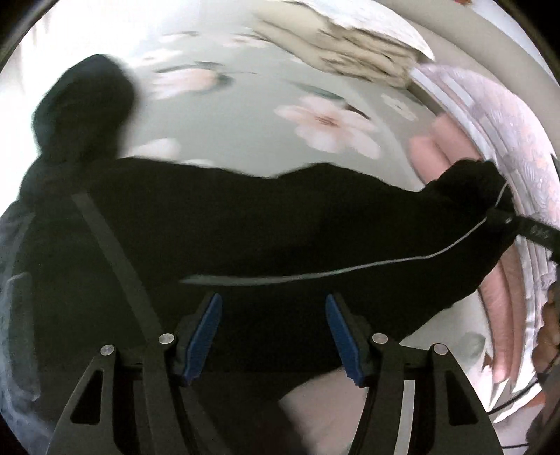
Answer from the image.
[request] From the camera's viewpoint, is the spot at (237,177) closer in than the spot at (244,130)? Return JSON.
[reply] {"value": true}
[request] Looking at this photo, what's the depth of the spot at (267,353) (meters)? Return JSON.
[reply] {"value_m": 0.17}
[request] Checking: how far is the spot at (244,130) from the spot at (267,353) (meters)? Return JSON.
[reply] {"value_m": 0.34}
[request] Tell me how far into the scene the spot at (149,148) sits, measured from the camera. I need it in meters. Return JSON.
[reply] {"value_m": 0.29}
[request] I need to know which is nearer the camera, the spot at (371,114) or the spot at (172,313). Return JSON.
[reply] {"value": "spot at (172,313)"}
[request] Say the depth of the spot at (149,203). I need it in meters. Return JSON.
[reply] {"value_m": 0.22}
